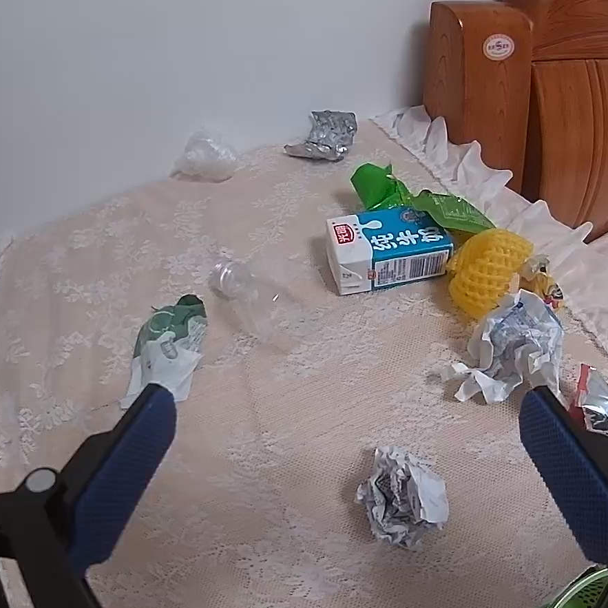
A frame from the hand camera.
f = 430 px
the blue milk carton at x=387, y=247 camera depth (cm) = 37
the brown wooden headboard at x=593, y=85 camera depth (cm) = 59
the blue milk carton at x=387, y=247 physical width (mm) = 73
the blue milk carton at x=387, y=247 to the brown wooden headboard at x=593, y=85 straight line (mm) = 542
